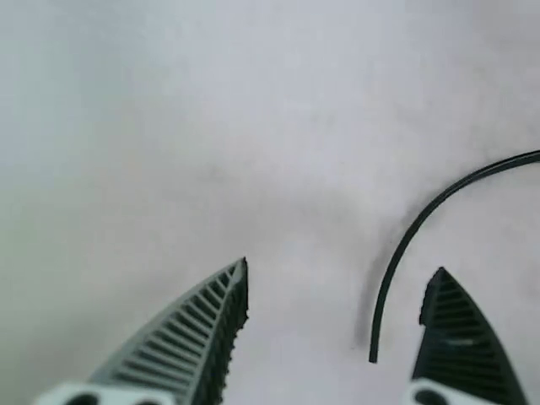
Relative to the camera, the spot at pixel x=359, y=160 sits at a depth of 168 mm.
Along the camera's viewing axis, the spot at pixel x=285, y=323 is 160 mm out.
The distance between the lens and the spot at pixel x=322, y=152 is 169 mm.
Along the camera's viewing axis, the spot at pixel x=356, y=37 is 173 mm out.
